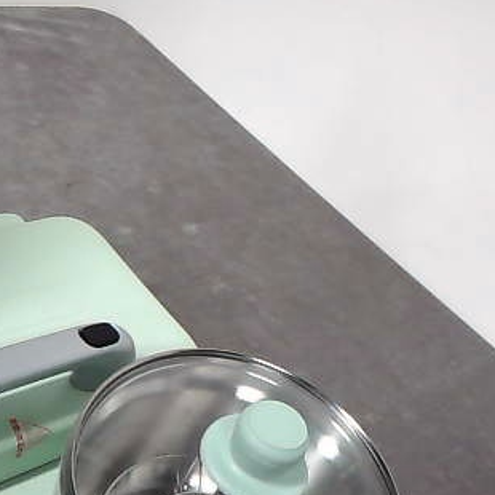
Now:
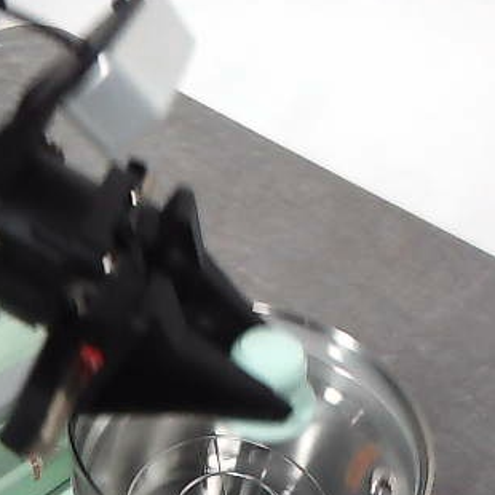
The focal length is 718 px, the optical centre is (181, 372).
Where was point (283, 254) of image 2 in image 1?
[293, 293]
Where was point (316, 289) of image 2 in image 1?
[318, 335]
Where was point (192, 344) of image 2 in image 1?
moved
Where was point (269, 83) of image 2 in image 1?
[315, 126]
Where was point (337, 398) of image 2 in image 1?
[332, 450]
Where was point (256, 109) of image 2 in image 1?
[296, 148]
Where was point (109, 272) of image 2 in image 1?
moved
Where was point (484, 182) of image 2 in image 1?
out of view
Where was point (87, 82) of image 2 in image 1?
moved
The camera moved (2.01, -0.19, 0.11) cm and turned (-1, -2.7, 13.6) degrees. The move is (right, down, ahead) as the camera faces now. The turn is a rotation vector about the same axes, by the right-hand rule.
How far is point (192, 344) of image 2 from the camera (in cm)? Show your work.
Same point in image 1: it moved, so can't triangulate
Estimated depth ~ 25.8 cm
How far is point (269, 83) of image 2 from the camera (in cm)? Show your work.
Same point in image 1: (315, 126)
Lens distortion: small
Without the rotation = (315, 126) rotated by (1, 2.7, -13.6) degrees = (287, 81)
Parallax in x = 287 - 269 = 18 px
Pixels from centre = 287 - 181 = 106 px
Depth = (focal length * move right - pixels from centre * move ahead) / parallax = (718 * 2.01 - 106 * 0.11) / 18 = (1443.18 - 11.66) / 18 = 1431.52 / 18 = 79.5 cm
